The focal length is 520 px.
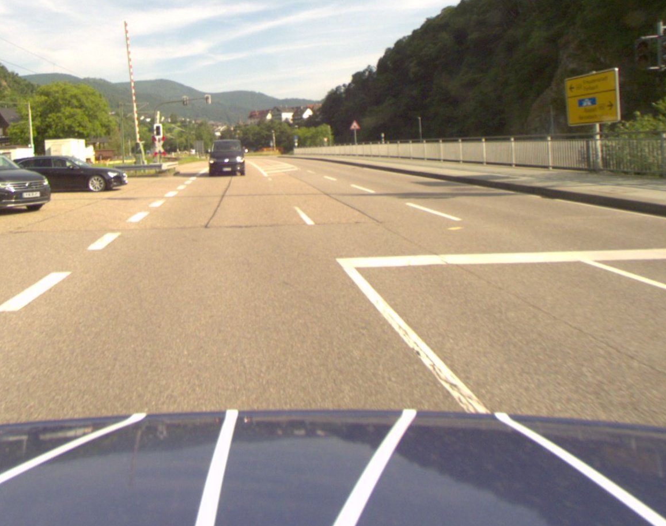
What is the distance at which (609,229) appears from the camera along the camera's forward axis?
1123 cm

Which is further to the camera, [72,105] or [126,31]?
[72,105]

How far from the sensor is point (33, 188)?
11734 millimetres

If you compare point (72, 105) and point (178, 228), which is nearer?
point (178, 228)

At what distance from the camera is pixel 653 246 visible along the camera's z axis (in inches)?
374

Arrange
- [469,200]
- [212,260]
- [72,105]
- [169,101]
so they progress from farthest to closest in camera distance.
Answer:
[72,105] > [169,101] > [469,200] > [212,260]

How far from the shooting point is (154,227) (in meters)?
10.6

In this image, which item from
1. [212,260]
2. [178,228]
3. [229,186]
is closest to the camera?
[212,260]

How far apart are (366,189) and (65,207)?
11553 millimetres

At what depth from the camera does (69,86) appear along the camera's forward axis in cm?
6206

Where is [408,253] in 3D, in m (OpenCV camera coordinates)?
(1.09, -0.20, 8.93)

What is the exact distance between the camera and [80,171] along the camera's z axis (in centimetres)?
1770

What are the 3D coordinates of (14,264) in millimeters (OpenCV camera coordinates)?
(-4767, 90, 7259)

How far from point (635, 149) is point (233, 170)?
1674cm

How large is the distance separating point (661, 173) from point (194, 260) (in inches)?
496

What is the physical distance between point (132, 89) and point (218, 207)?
17.4 m

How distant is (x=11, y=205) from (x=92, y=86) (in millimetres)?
65751

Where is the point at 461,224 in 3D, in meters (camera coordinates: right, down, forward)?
(2.56, -0.90, 11.96)

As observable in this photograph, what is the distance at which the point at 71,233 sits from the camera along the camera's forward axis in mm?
9816

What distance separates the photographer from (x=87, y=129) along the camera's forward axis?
6555 cm

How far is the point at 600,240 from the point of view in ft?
32.9

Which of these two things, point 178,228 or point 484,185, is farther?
point 484,185

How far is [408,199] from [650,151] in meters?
6.25
